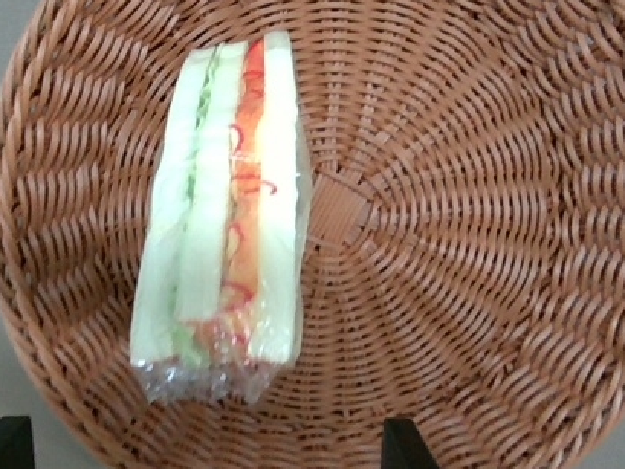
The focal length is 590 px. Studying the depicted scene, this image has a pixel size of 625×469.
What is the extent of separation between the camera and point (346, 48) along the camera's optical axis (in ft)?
0.881

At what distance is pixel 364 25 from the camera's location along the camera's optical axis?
270mm

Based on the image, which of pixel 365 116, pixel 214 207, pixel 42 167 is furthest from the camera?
pixel 365 116

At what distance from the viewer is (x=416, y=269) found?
287 millimetres

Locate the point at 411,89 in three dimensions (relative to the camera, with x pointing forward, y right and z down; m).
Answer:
(0.271, 0.044, -0.065)

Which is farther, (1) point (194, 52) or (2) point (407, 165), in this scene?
(2) point (407, 165)

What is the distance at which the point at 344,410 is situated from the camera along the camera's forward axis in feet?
0.968

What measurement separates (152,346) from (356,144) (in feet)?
0.470

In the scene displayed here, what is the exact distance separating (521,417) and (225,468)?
0.447 ft

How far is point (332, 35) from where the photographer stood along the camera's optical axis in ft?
0.879

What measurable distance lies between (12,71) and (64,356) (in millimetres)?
121

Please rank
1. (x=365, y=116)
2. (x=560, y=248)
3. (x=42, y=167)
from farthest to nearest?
1. (x=560, y=248)
2. (x=365, y=116)
3. (x=42, y=167)

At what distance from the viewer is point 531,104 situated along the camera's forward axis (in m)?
0.287

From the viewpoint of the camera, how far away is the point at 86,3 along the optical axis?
22.7cm

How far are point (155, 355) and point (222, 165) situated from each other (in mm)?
70

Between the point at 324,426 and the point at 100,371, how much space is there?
11.4 cm

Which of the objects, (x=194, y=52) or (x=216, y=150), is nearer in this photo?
(x=216, y=150)

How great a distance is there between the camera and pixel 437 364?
0.295m

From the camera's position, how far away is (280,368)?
17.4 cm

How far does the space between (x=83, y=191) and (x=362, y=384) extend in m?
0.163

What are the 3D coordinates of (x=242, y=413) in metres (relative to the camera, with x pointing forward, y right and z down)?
(0.293, -0.035, 0.089)

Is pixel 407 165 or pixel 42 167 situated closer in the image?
pixel 42 167

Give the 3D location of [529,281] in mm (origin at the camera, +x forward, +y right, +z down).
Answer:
(292, 102, 23)
